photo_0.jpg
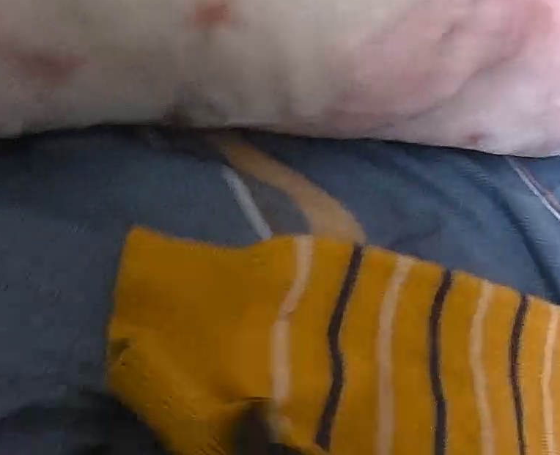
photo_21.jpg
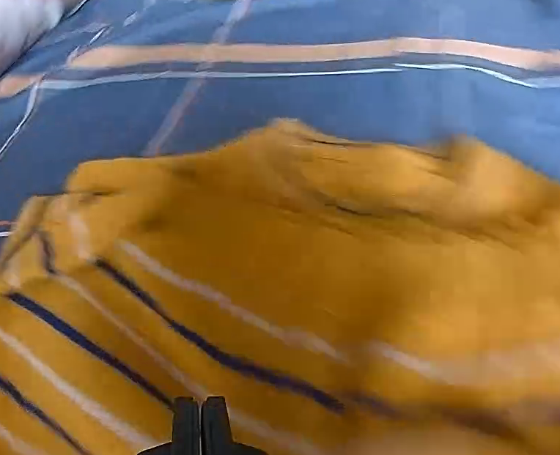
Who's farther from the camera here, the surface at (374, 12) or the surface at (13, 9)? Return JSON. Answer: {"estimate": "surface at (13, 9)"}
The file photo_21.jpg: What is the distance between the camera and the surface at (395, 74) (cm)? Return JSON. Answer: {"estimate_cm": 31.9}
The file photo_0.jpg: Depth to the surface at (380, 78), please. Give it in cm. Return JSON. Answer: {"estimate_cm": 17.5}
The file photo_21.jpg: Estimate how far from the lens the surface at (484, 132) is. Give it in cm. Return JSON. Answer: {"estimate_cm": 26.7}
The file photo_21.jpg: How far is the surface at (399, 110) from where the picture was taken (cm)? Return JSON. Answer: {"estimate_cm": 29.1}
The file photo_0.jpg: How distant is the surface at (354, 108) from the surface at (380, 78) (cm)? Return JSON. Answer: {"estimate_cm": 1.7}
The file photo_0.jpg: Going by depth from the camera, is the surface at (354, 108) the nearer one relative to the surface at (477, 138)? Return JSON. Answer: {"estimate": true}
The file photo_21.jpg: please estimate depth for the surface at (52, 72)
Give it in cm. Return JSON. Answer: {"estimate_cm": 45.7}
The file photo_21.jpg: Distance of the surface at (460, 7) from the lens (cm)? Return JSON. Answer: {"estimate_cm": 37.8}
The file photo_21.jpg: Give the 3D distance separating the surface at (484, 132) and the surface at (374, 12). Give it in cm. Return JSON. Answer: {"estimate_cm": 19.3}
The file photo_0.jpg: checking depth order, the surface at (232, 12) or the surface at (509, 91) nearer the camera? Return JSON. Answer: {"estimate": "surface at (232, 12)"}
